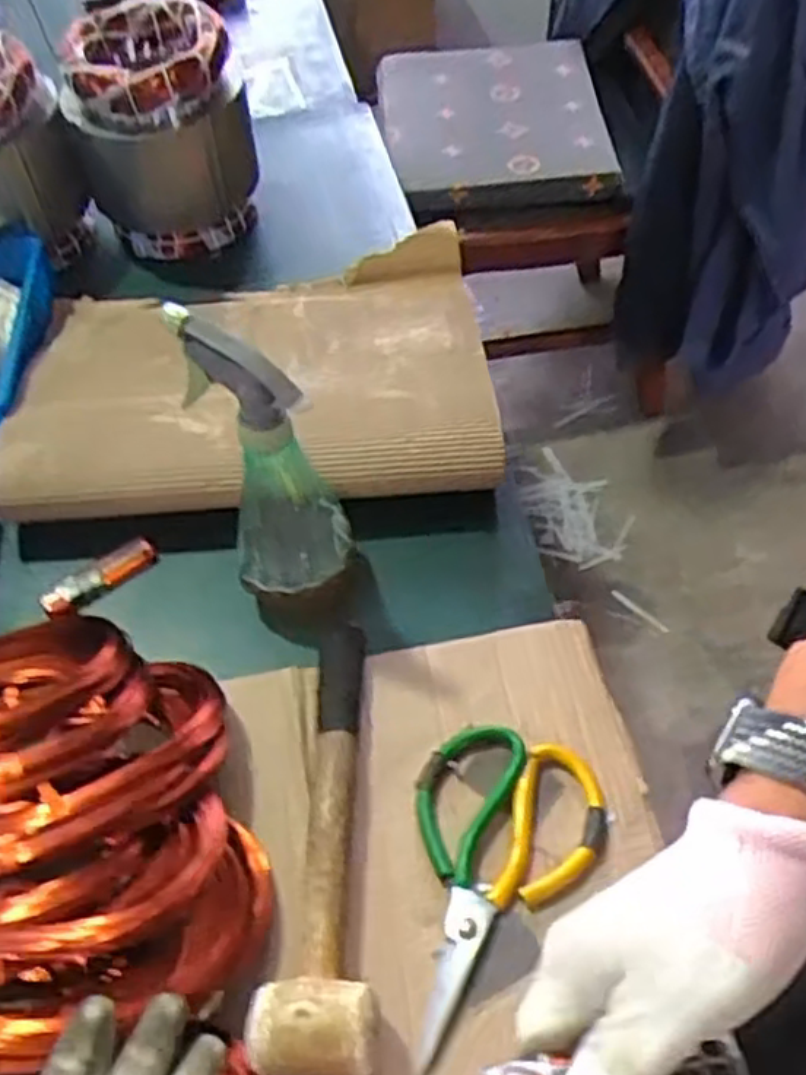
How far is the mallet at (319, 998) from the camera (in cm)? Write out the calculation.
Opposite edges: (327, 635), (327, 1074)
True span ≈ 24.6 cm
Apparent span = 1074 - 635 = 439 px
Focal length ≈ 940 px
Distance from the camera = focal length * true span / apparent span = 940 * 24.6 / 439 = 52.7 cm
